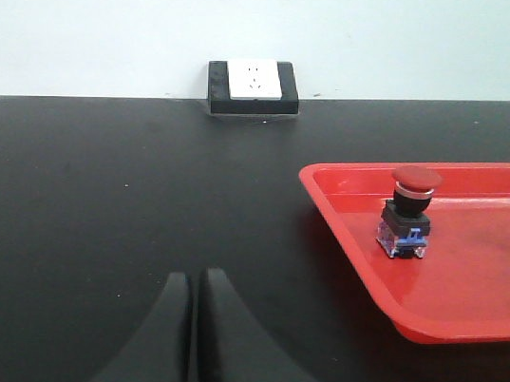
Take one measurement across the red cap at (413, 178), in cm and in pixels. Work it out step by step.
Physical size: about 3.9 cm
Edges: (394, 178), (442, 178)
Size in the image = 442 - 394 = 48 px
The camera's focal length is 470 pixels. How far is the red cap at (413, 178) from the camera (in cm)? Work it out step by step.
Depth = focal length * physical size / size in the image = 470 * 3.9 / 48 = 38.2 cm
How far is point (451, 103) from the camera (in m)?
0.86
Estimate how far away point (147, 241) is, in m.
0.43
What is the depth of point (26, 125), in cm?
70.2
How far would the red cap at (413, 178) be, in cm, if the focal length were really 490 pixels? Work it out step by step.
Depth = focal length * physical size / size in the image = 490 * 3.9 / 48 = 39.8 cm
